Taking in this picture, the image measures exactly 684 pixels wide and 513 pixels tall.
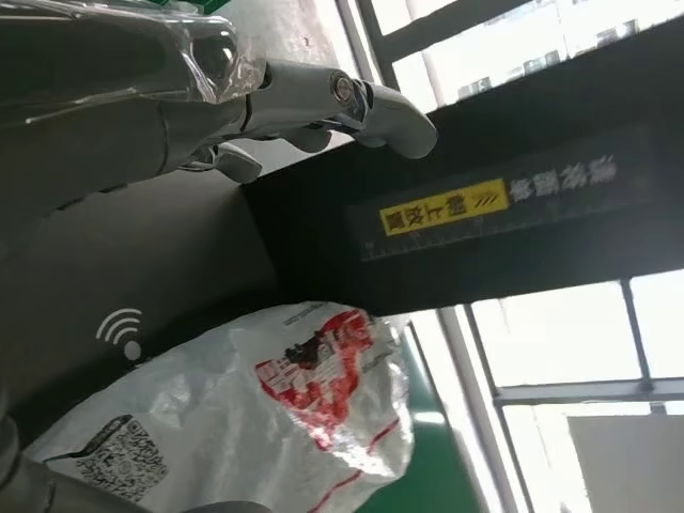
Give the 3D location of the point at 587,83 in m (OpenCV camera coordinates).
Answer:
(0.151, -0.107, 0.293)

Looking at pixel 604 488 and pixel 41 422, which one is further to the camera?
pixel 604 488

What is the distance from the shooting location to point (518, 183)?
1.069ft

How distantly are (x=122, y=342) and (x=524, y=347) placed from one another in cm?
370.5

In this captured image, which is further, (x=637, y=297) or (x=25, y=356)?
(x=637, y=297)

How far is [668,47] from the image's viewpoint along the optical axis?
0.902ft

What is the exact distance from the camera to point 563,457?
3.72m

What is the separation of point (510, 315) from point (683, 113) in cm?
349.5

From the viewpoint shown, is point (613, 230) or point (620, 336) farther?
point (620, 336)

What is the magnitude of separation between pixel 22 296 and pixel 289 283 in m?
0.23

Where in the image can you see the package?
(248, 429)

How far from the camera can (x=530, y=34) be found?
3.08 metres

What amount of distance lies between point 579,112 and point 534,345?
3.58 m

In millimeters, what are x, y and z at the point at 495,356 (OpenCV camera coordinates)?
(1205, 791, 3725)

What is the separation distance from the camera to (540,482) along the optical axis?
3868mm

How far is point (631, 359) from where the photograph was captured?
10.812ft

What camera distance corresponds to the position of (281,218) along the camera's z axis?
16.04 inches

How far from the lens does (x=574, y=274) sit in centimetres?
33.2
